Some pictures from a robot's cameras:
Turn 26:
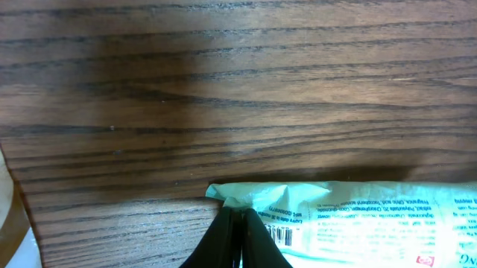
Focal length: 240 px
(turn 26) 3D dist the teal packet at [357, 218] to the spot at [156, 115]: 0.089 meters
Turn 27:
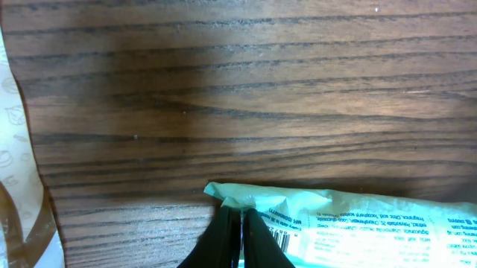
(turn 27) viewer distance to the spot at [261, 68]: 0.091 meters
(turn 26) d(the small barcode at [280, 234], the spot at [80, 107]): 0.087 meters
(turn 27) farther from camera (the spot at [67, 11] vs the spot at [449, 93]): The spot at [449, 93]
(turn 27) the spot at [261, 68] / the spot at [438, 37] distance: 0.083 meters
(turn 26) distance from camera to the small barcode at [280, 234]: 0.098 meters
